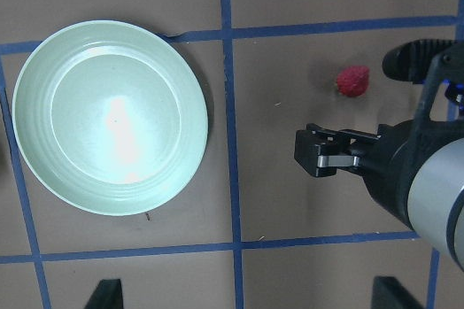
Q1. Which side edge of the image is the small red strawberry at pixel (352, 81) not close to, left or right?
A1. left

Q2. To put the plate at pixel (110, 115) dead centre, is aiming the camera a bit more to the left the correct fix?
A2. yes

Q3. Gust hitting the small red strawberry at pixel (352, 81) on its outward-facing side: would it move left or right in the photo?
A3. left

